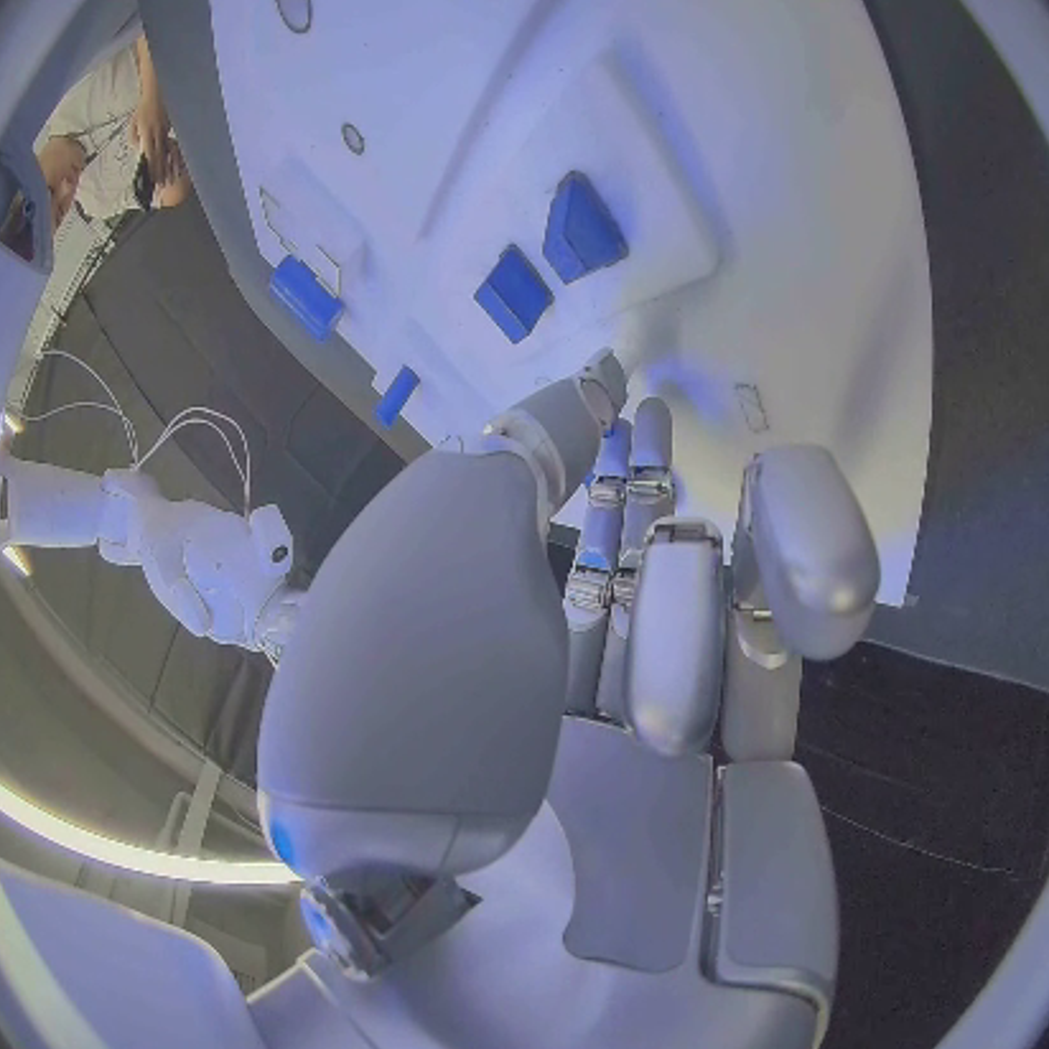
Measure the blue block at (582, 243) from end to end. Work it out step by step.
True size ≈ 2.0 cm
Edges: (555, 197), (598, 269)
Size in the image = sqrt((598 - 555)^2 + (269 - 197)^2) = 84 px
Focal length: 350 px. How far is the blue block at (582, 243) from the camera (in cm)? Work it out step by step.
Distance = focal length * true size / size in the image = 350 * 2.0 / 84 = 8.3 cm
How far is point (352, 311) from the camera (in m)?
0.235
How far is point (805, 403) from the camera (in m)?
0.093
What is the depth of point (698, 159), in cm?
6.2
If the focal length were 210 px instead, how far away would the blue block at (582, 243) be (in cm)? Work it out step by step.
Distance = focal length * true size / size in the image = 210 * 2.0 / 84 = 5.0 cm
